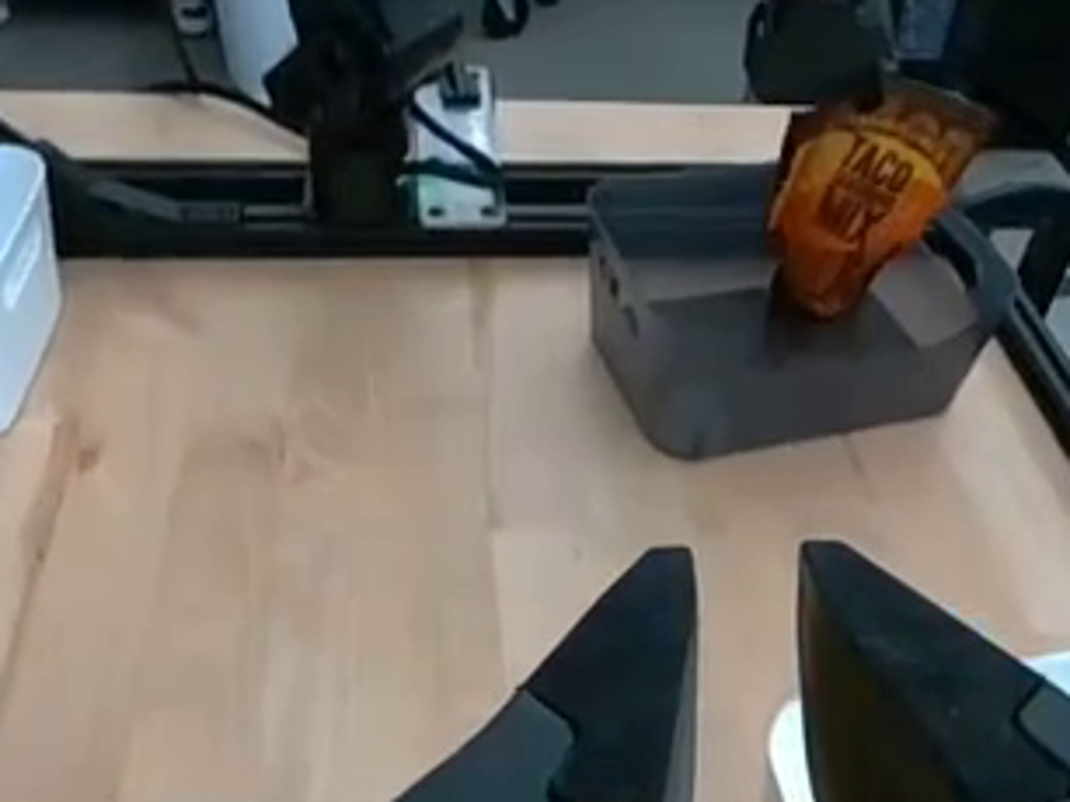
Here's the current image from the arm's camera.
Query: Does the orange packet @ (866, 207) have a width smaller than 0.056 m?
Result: no
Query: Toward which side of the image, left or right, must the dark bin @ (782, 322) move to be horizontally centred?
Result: left
